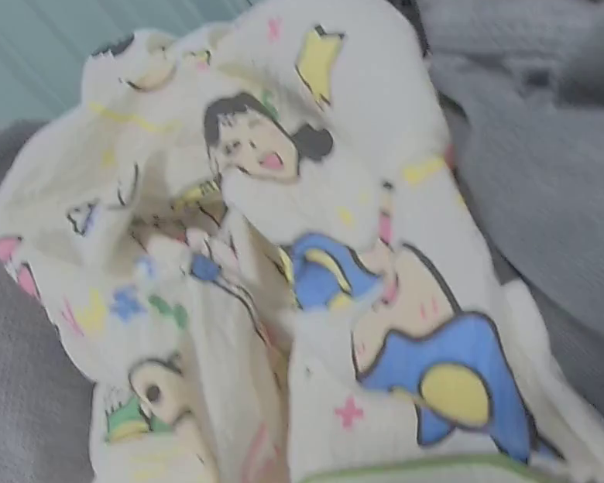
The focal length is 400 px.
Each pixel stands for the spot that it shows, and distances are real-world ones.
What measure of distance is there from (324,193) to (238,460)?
0.231 feet

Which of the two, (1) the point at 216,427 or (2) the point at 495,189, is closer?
(2) the point at 495,189

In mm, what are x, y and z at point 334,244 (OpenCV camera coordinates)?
(8, 1, 102)

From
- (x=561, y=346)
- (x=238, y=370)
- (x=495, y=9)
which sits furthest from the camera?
(x=238, y=370)

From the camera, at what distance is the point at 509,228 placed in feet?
0.203

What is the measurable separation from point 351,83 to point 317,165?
0.024 metres

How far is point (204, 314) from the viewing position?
0.340 feet

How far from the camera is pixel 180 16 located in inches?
49.96

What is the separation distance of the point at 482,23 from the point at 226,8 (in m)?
1.388

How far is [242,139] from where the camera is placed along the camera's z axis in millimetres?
128

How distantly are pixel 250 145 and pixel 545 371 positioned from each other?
0.102 meters

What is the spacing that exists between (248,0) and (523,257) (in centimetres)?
142.1

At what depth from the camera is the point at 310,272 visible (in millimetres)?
104

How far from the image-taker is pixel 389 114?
92 mm

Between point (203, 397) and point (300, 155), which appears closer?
point (203, 397)

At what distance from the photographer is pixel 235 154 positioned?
4.94 inches

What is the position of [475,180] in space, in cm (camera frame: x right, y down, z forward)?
(3.1, -1.2, 7.2)

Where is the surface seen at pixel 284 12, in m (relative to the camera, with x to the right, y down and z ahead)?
(-0.009, -0.070, 0.123)

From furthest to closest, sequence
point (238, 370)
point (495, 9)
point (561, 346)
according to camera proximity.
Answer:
point (238, 370) → point (495, 9) → point (561, 346)

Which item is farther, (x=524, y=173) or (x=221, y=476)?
(x=221, y=476)

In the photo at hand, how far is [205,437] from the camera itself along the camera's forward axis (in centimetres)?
9.1

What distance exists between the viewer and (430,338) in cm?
7.1
